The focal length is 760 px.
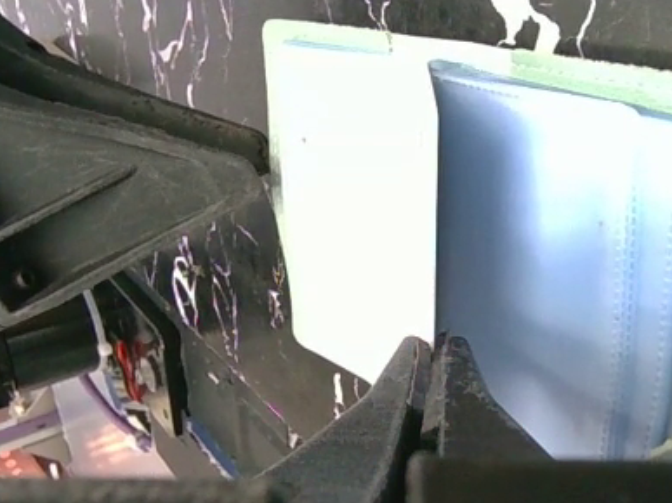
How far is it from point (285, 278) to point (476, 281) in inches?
4.41

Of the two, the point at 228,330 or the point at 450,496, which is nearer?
the point at 450,496

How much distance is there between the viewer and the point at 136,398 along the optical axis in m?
0.477

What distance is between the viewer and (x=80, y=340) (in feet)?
1.511

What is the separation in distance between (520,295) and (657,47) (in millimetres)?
58

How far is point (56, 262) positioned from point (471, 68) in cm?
13.3

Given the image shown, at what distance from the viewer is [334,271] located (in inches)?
8.64

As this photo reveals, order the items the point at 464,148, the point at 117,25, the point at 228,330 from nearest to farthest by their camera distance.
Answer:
the point at 464,148 → the point at 228,330 → the point at 117,25

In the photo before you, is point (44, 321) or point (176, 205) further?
point (44, 321)

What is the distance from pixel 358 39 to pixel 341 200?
4.2 cm

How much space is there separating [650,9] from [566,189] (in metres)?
0.036

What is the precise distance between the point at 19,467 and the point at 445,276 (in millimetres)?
774

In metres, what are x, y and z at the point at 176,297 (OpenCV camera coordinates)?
(-0.074, 0.022, 0.382)

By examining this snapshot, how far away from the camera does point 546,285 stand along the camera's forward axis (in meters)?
0.150

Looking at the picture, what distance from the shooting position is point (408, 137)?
17.3cm

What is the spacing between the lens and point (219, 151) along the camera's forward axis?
0.746 ft

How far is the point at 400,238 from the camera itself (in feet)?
0.604

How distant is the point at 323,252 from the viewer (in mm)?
222

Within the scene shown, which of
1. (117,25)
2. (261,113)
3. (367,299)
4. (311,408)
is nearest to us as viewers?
(367,299)

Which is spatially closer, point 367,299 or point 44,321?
point 367,299

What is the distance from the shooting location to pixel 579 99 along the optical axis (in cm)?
13.2

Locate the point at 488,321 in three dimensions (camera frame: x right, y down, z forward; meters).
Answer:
(0.035, 0.016, 0.167)

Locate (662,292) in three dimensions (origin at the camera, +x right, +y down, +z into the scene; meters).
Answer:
(0.058, 0.007, 0.126)
